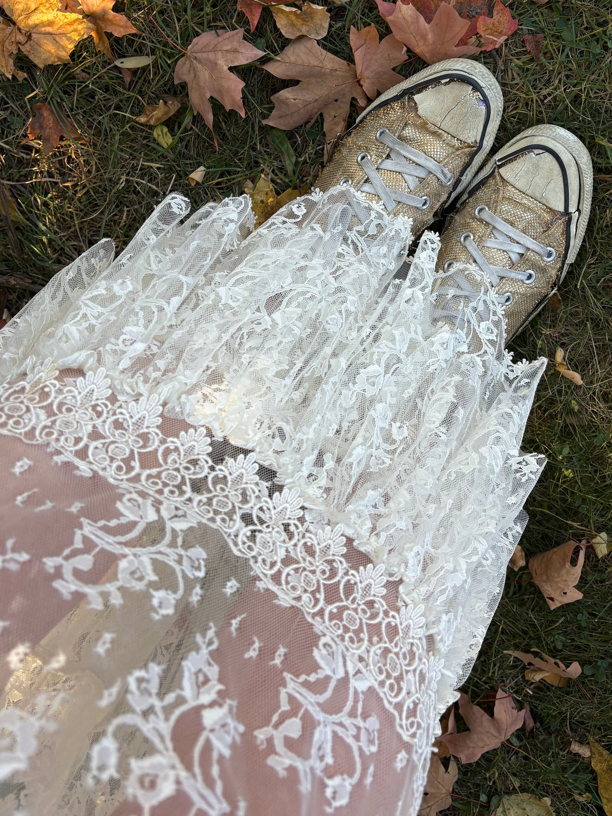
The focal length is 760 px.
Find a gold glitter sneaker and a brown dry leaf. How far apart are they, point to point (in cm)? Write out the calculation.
Gold glitter sneaker: pixel (524, 219), depth ~ 65.1 cm
Brown dry leaf: pixel (313, 88), depth ~ 66.7 cm
Difference across the image ~ 21.7 cm
Depth difference = 66.7 - 65.1 = 1.6 cm
Straight-line distance = sqrt(difference across the image**2 + depth difference**2) = sqrt(21.7**2 + 1.6**2) = 21.8 cm
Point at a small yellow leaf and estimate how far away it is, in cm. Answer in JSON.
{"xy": [267, 198], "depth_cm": 68.7}
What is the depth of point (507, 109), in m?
0.679
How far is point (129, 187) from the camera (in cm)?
68.9
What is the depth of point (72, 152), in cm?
68.6
